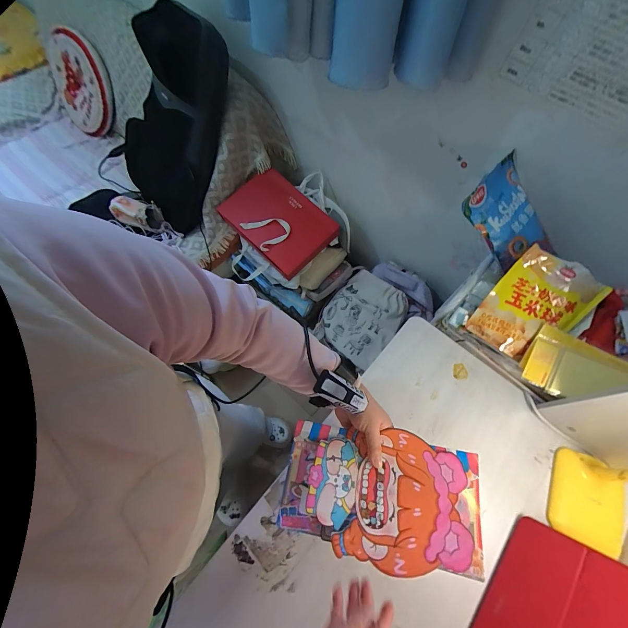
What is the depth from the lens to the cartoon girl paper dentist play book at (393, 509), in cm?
40.2
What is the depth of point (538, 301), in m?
0.58
